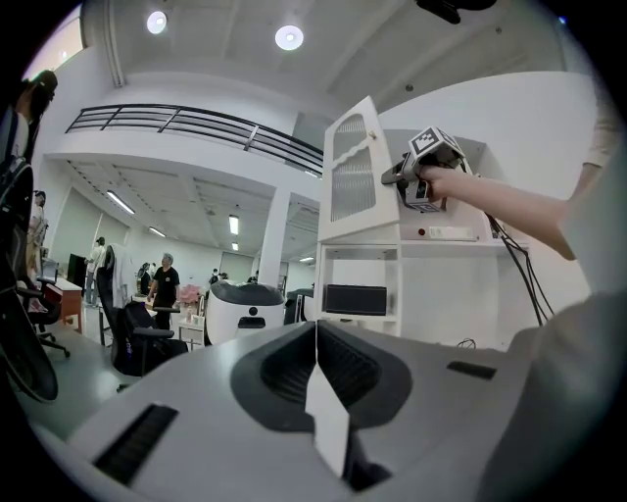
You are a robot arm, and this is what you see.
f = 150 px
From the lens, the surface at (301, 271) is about 579.4 centimeters away.
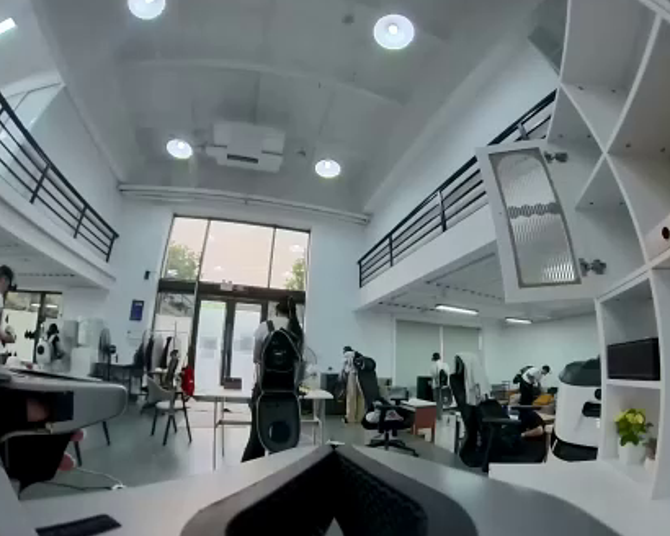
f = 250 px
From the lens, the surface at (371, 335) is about 572.3 centimeters away.
